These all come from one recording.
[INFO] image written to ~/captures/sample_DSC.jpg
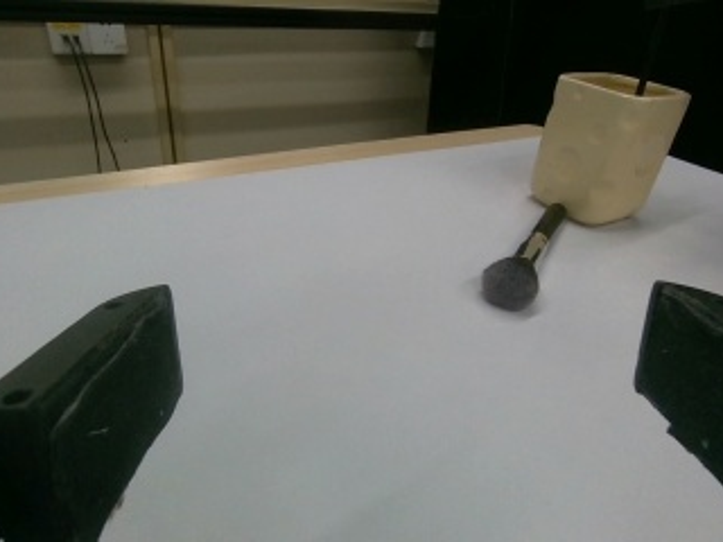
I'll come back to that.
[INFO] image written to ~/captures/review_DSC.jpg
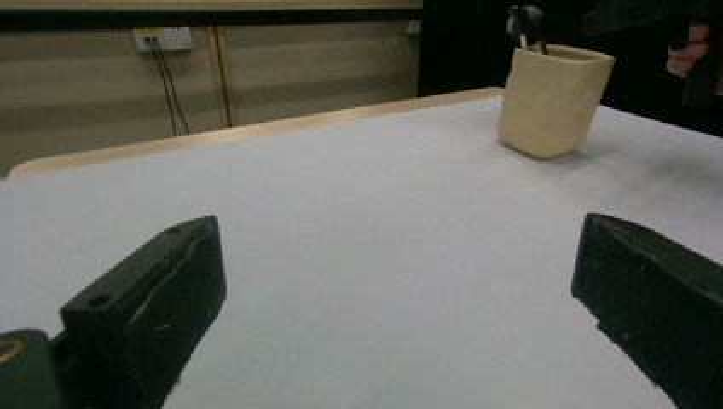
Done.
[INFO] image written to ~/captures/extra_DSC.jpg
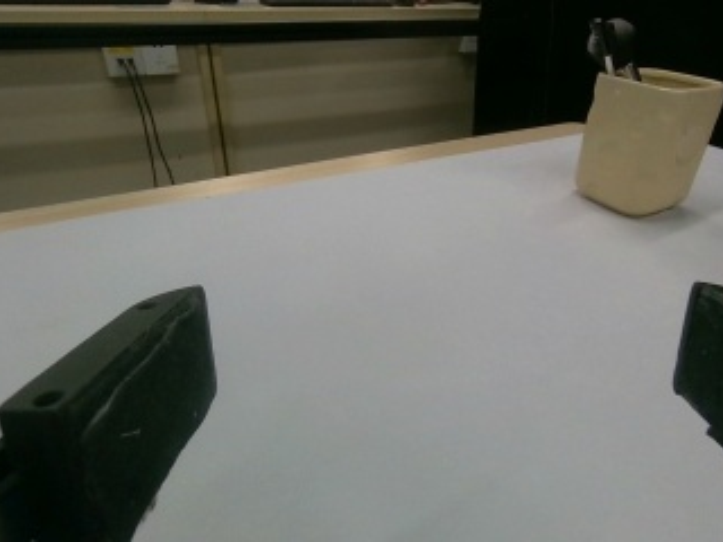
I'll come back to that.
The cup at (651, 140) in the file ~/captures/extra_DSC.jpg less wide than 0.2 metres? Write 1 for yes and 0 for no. 1
